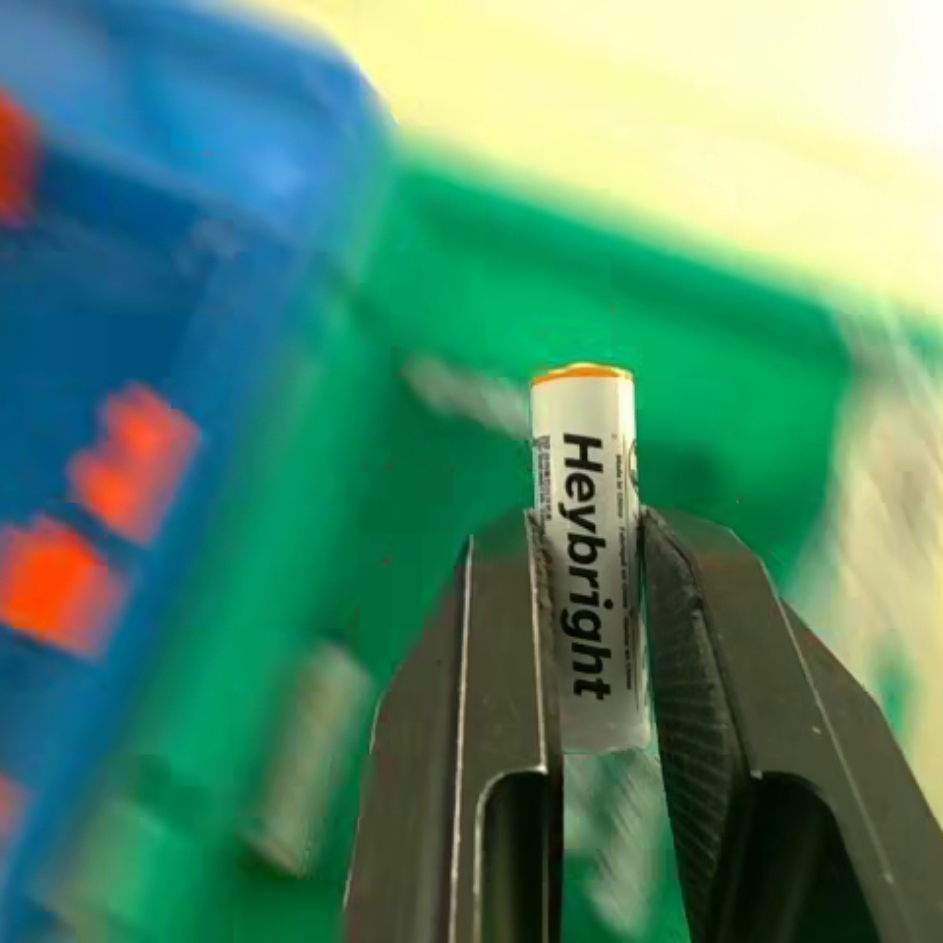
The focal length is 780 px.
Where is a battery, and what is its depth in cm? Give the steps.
Pixel: (584, 401)
Endpoints: (580, 364), (599, 750)
Apparent size = sqrt((599 - 580)^2 + (750 - 364)^2) = 386 px
Physical size ≈ 4.6 cm
Depth = focal length * physical size / apparent size = 780 * 4.6 / 386 = 9.3 cm
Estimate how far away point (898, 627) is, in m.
0.151
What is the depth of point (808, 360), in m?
0.172
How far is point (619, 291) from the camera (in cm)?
16.8
